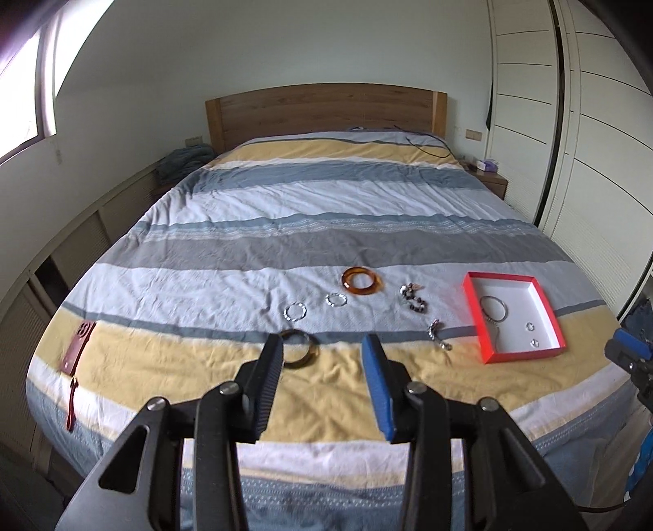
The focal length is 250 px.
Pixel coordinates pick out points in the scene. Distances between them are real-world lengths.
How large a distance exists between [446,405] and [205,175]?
1.489 m

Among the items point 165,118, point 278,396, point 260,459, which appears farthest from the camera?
point 165,118

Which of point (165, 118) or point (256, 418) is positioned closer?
point (256, 418)

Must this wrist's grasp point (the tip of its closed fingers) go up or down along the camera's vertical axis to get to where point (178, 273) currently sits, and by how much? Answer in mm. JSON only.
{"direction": "up", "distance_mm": 38}

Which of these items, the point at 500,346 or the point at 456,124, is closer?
the point at 500,346

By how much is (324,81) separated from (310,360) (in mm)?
1855

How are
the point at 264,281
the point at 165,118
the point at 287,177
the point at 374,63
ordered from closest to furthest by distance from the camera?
the point at 264,281
the point at 287,177
the point at 374,63
the point at 165,118

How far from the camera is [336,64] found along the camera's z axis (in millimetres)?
1333

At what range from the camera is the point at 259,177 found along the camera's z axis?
111.9cm

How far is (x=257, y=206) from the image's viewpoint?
0.850 metres

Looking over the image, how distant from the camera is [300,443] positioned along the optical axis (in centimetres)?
27.6

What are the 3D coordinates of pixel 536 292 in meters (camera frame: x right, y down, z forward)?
(0.500, 0.040, 0.426)

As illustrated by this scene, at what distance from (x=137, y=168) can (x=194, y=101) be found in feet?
2.282

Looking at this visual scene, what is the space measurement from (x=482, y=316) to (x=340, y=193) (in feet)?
2.200

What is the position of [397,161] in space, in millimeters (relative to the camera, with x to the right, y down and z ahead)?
(431, -660, 1304)

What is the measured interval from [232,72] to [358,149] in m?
1.178

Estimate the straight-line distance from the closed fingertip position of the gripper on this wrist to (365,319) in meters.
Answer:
0.321

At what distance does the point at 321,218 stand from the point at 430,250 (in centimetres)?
32.8

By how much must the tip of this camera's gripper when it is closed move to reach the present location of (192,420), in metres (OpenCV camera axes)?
(-0.043, 0.013, -0.067)

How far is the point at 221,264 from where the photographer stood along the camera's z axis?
0.587 meters

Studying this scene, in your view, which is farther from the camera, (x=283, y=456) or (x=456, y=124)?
(x=456, y=124)

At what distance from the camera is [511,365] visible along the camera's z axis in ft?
1.077

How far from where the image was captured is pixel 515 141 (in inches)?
50.10

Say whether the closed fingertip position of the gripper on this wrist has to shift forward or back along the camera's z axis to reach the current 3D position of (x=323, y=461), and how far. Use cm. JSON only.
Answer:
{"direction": "forward", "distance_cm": 12.3}

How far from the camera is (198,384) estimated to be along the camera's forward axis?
0.342m

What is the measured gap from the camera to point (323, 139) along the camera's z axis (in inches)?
54.70

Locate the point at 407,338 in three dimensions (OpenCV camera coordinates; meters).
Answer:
(0.146, 0.110, 0.410)
